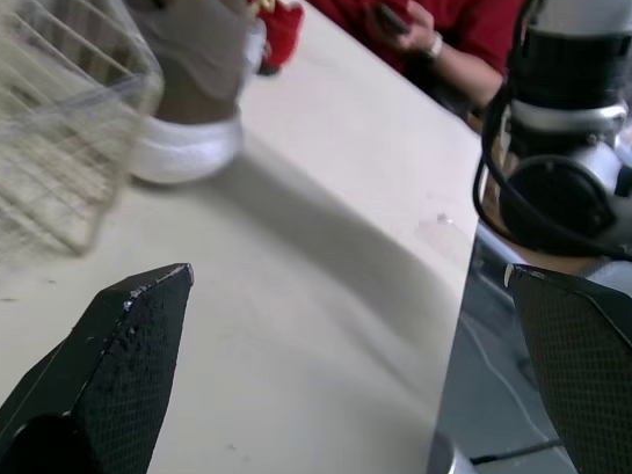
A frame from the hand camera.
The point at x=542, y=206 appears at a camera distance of 26cm.
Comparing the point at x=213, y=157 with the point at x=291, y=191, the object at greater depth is the point at x=291, y=191.
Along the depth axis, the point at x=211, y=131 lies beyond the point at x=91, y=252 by 4cm.
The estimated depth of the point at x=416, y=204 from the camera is 42cm.
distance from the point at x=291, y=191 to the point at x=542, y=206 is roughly 16cm
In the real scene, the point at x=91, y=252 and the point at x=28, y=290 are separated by 3cm, point to point.
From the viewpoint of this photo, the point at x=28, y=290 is 19cm away.
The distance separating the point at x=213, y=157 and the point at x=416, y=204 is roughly 21cm.
